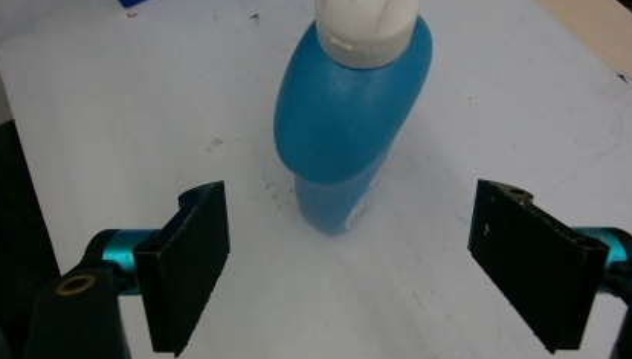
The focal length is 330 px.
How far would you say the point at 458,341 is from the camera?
0.239m

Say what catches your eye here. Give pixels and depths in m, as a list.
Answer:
- blue bottle (345, 142): 0.121 m

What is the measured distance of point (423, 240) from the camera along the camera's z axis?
0.262 meters

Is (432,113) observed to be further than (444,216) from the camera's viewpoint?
Yes

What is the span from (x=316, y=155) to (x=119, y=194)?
239 mm

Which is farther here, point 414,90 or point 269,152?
point 269,152

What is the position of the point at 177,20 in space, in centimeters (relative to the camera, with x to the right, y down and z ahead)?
(-14.5, -16.7, 34.6)

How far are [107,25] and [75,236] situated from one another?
0.225 meters

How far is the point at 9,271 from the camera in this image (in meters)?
0.273

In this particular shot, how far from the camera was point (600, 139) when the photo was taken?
281mm

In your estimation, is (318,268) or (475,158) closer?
(318,268)

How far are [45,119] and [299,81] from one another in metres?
0.323

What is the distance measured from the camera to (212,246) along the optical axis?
89 millimetres

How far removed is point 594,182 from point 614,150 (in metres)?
0.036

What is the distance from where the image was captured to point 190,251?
0.076 metres

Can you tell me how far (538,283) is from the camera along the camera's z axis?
76 millimetres

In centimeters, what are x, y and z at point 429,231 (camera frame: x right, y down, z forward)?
(9.0, 4.1, 26.4)

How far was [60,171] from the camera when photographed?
11.76 inches
